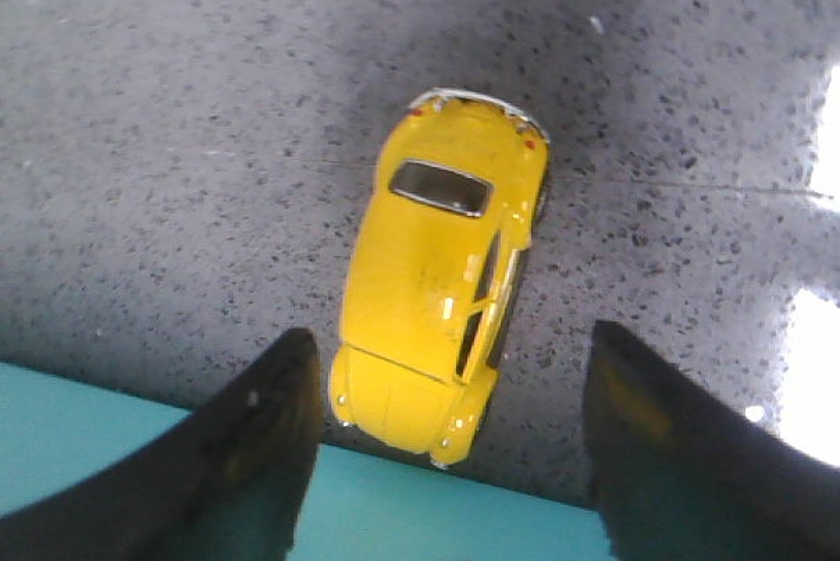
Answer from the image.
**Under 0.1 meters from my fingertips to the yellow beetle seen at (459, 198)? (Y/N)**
Y

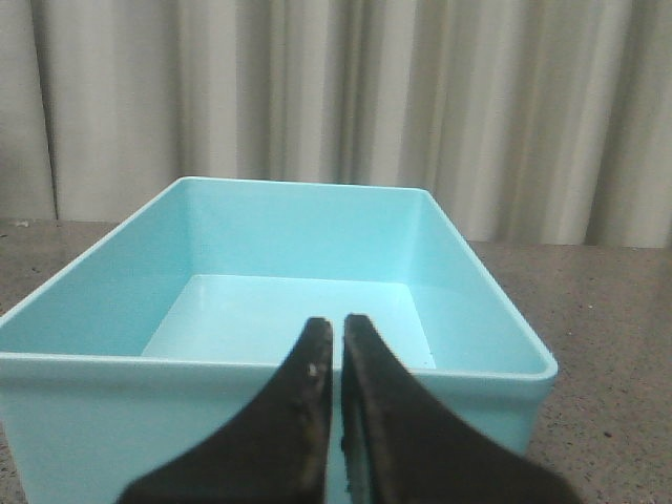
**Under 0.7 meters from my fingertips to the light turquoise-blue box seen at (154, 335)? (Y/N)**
Y

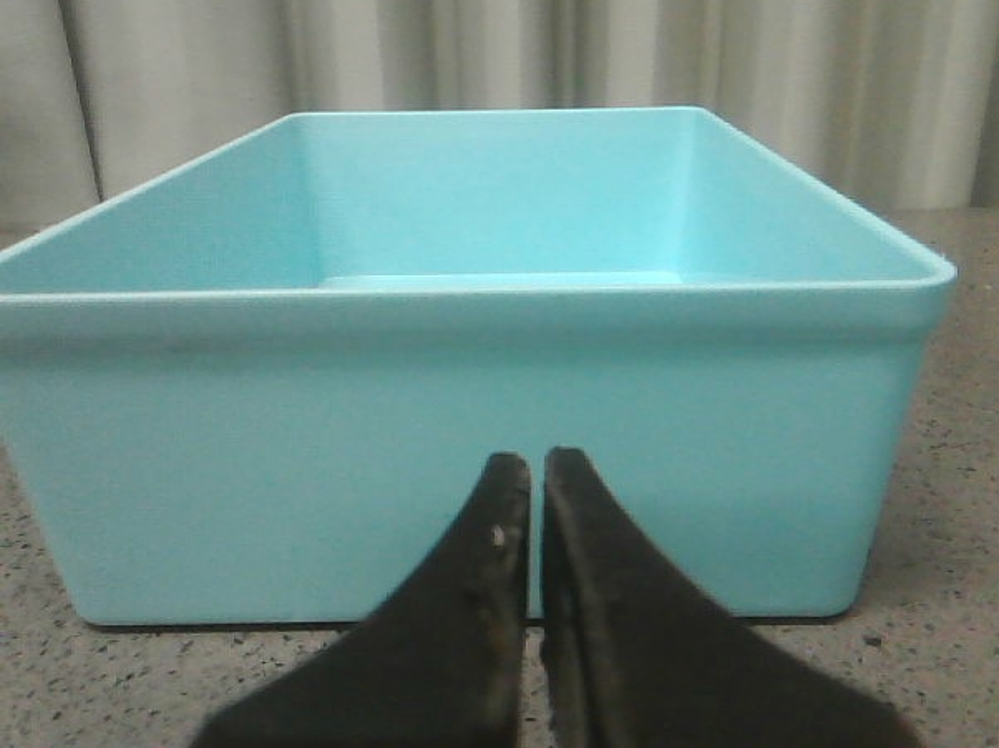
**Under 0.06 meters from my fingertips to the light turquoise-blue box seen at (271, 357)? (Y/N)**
N

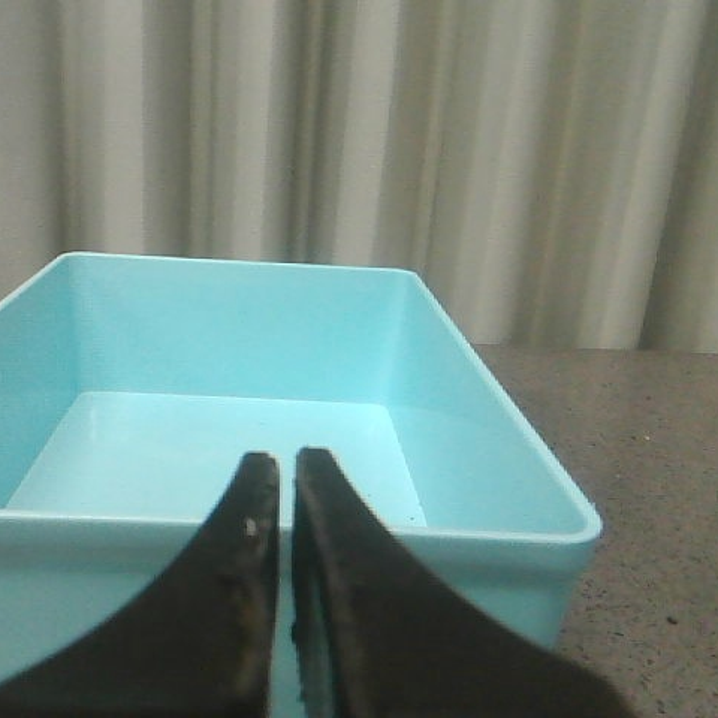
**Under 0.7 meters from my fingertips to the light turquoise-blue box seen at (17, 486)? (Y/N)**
Y

